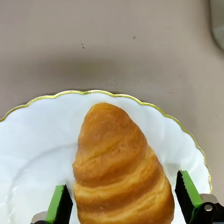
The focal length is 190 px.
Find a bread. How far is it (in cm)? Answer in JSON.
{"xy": [119, 178], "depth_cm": 10.4}
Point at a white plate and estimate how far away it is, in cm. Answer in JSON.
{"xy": [22, 167], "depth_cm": 13.1}
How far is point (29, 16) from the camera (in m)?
0.112
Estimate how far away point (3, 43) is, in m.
0.115
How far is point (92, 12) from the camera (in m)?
0.117
